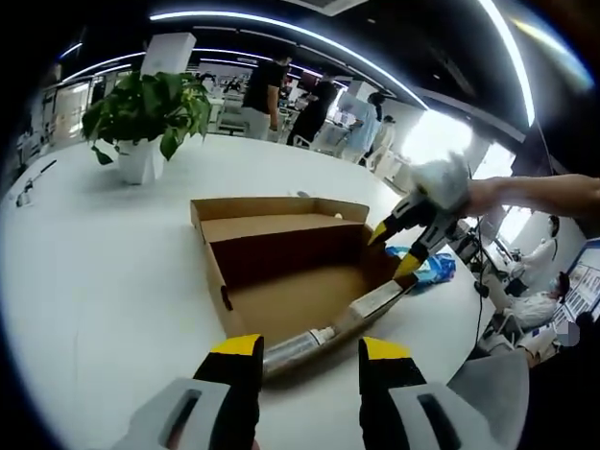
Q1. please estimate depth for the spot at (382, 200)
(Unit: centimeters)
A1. 83.7

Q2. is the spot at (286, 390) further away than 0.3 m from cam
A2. no

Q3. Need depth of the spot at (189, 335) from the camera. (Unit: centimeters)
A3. 19.5

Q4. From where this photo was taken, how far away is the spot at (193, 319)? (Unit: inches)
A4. 8.4

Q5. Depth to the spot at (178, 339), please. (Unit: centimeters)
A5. 18.4

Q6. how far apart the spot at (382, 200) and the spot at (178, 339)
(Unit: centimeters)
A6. 86.7

